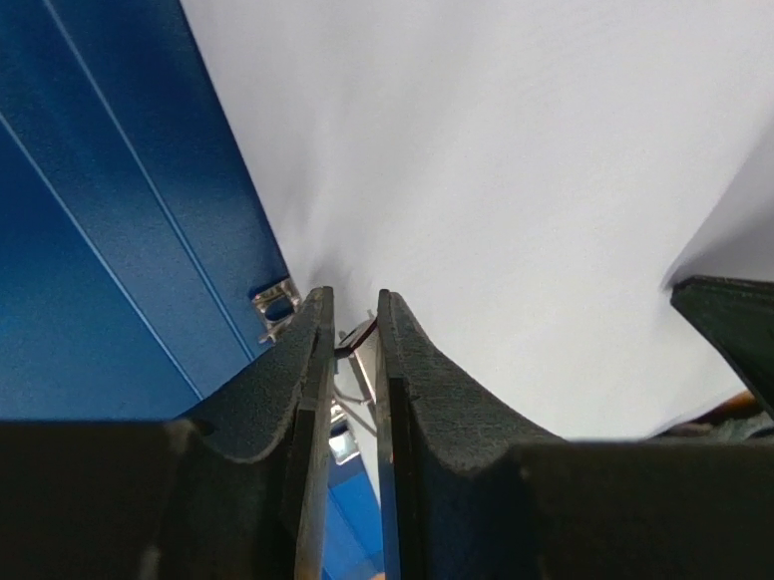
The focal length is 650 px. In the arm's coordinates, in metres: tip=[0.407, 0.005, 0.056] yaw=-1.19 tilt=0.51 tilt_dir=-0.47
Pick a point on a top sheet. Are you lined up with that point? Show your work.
Top sheet: pixel (522, 43)
Spot straight below the gripper: (299, 220)
Gap right in the picture ≈ 0.066 m
Gap up in the picture ≈ 0.045 m
Picture right, in the arm's axes = (cos(yaw), sin(yaw)) = (cos(-1.19), sin(-1.19)) = (0.372, -0.928)
Picture up, in the arm's axes = (-sin(yaw), cos(yaw)) = (0.928, 0.372)
Move = gap right × picture right + gap up × picture up = 0.066 × (0.372, -0.928) + 0.045 × (0.928, 0.372) = (0.066, -0.045) m
New position = tip + move = (0.407, 0.005) + (0.066, -0.045) = (0.473, -0.040) m
Distance to move = √(0.066² + (-0.045)²) = 0.080 m
Lined up (within 0.02 m)? 0.080 ≥ 0.02, so no
